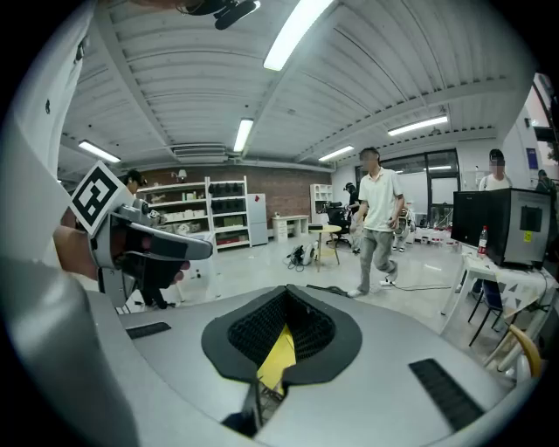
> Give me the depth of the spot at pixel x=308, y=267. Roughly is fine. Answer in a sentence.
The distance between the lens and the spot at pixel x=308, y=267 is 2.3 metres.
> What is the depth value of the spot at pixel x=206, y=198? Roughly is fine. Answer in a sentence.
The distance between the lens and the spot at pixel x=206, y=198 is 3.0 metres.
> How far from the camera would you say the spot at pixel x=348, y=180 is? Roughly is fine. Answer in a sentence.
The camera's distance to the spot at pixel x=348, y=180 comes out to 4.6 metres.
